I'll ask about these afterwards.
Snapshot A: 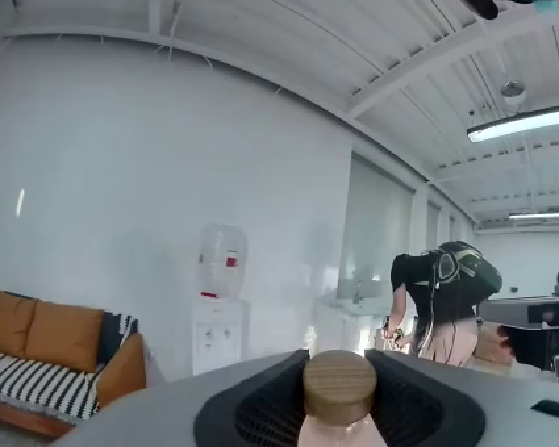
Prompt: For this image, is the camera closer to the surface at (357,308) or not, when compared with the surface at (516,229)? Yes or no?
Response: Yes.

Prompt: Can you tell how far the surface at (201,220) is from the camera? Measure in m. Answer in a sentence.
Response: The range from the camera to the surface at (201,220) is 1.54 m.

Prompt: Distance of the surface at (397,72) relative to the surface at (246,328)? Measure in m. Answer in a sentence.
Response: A straight line from the surface at (246,328) to the surface at (397,72) would be 2.52 m long.

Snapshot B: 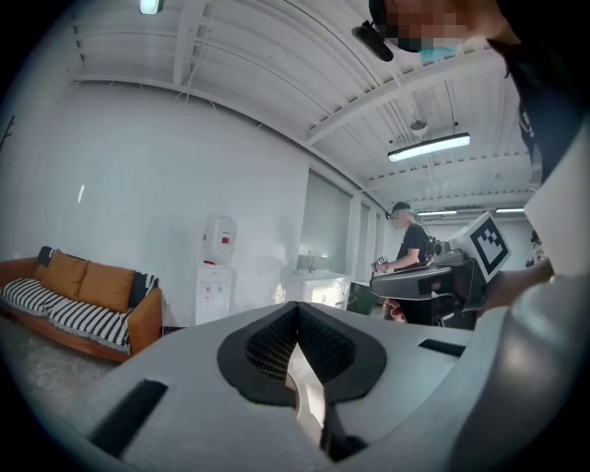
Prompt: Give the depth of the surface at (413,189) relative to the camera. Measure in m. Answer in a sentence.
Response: From the look of it, the surface at (413,189) is 2.92 m from the camera.

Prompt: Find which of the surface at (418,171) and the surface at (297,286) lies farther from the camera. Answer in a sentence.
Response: From the camera's viewpoint, the farther of the surface at (418,171) and the surface at (297,286) is the surface at (418,171).

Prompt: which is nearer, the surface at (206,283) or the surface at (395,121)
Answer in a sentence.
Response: Weighing the surface at (206,283) against the surface at (395,121) for camera distance, the nearer is the surface at (206,283).

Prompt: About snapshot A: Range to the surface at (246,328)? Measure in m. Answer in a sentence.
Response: The surface at (246,328) has a depth from the camera of 1.52 m.

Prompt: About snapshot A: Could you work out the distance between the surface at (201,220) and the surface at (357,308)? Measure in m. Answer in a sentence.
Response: The distance separating the surface at (201,220) and the surface at (357,308) is roughly 1.56 m.

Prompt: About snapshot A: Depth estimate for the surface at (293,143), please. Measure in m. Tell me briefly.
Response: The depth of the surface at (293,143) is 1.93 m.

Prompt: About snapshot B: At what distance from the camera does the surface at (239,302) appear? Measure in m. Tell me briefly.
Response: The depth of the surface at (239,302) is 1.52 m.

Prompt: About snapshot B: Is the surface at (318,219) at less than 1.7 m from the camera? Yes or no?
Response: No.

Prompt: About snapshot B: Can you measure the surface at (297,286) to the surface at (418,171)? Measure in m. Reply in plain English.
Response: Straight-line distance, the surface at (297,286) to the surface at (418,171): 3.19 m.

